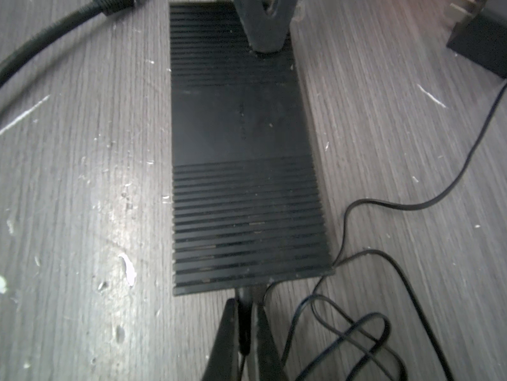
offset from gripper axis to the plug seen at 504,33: 166 mm right and 111 mm up
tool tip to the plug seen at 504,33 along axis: 104 mm
